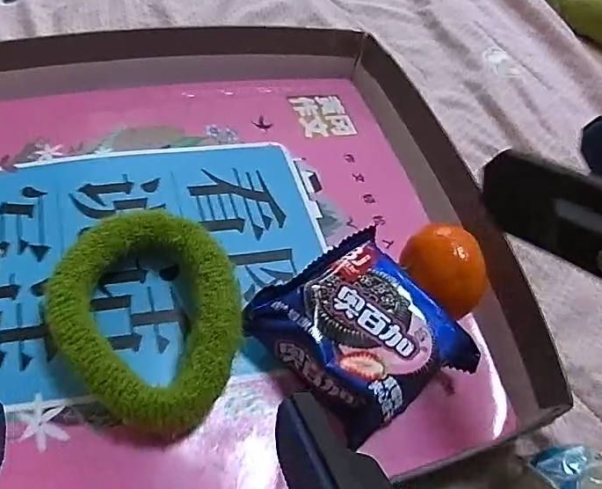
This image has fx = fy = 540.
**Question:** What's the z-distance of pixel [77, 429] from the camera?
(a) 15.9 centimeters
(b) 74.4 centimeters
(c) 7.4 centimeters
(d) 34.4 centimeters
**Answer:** a

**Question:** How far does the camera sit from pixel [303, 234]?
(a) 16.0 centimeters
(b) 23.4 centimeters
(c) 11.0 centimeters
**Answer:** b

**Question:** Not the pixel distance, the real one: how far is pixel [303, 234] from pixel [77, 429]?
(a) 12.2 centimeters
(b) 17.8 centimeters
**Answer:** a

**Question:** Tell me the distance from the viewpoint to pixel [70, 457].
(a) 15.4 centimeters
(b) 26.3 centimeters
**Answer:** a

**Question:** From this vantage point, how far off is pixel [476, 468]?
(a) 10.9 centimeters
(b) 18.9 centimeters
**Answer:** b

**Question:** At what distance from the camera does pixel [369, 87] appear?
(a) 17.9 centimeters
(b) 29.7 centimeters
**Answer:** b

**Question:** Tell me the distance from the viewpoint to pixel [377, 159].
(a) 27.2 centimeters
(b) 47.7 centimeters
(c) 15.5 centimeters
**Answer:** a

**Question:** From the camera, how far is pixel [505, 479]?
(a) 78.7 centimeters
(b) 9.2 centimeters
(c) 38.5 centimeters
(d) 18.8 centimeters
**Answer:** d

